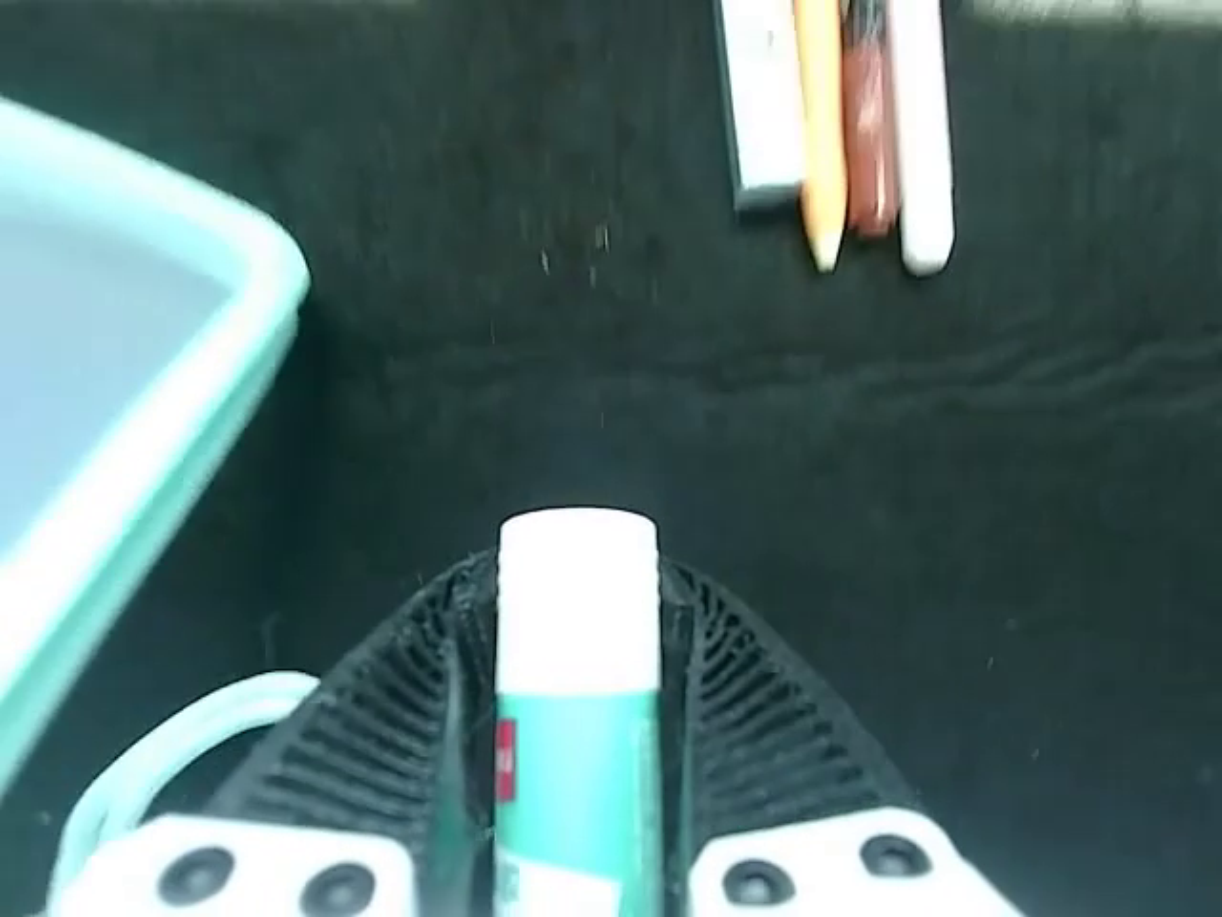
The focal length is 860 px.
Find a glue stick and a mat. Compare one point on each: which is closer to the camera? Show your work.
Glue stick: pixel (575, 738), depth ~ 10.5 cm
Mat: pixel (991, 556), depth ~ 22.9 cm
Compare the depths: 10.5 < 22.9
Closer to the camera: glue stick
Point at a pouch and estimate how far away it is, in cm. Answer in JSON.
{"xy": [113, 409], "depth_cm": 23.4}
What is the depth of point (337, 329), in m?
0.238
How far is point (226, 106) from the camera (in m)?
0.244
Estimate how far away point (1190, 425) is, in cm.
22.9
